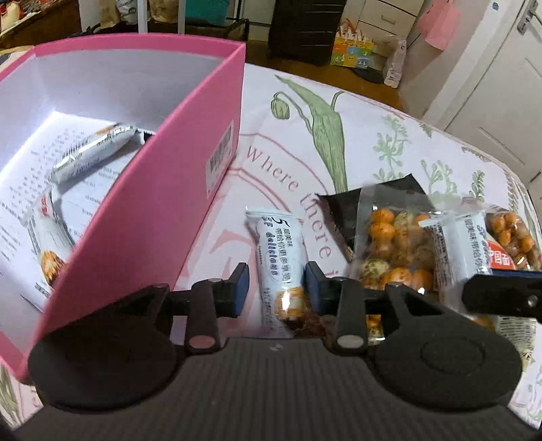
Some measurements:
Say the depth of the bedsheet at (373, 122). Use inches.
=> 11.8
Say the depth of the pink box at (152, 217). Use inches.
=> 4.0
Say the depth of the white snack bar at (281, 261). Use inches.
=> 5.9
Say the depth of pixel (238, 98). Use inches.
=> 6.6
Say the depth of pixel (453, 263). Use inches.
=> 4.1
Say the depth of pixel (414, 50). Use inches.
=> 43.4
I'm trying to tell which is farther from the camera, pixel (356, 411) or pixel (335, 261).
=> pixel (335, 261)
